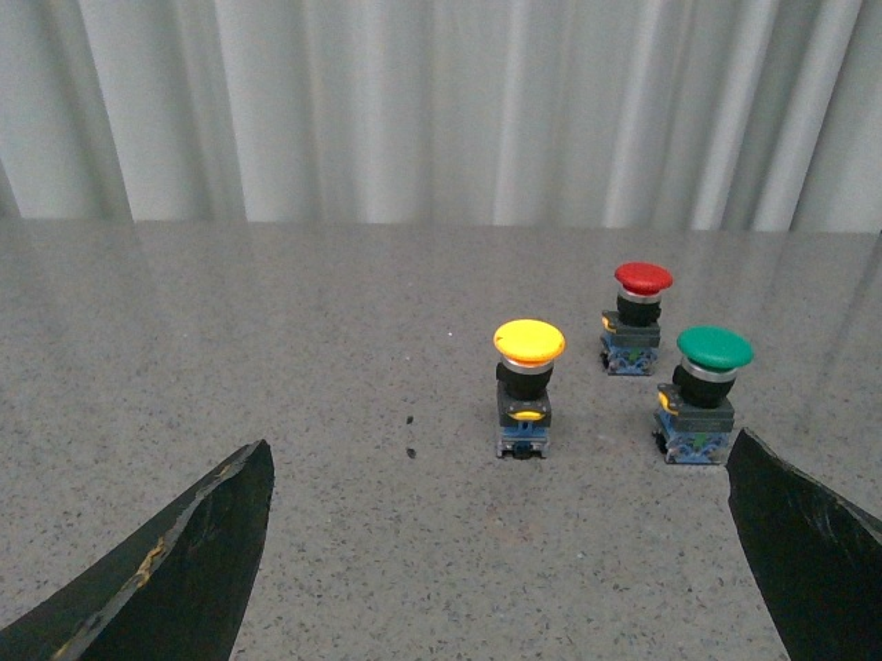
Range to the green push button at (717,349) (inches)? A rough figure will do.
12 in.

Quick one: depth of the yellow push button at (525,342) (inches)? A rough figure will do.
12 in.

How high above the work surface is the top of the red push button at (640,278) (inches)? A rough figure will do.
3 in.

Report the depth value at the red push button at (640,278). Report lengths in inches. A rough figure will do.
15 in.

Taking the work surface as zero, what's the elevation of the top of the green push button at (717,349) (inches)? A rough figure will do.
3 in.

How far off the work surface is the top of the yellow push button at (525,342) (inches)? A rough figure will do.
3 in.

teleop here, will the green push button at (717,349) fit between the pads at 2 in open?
Yep.

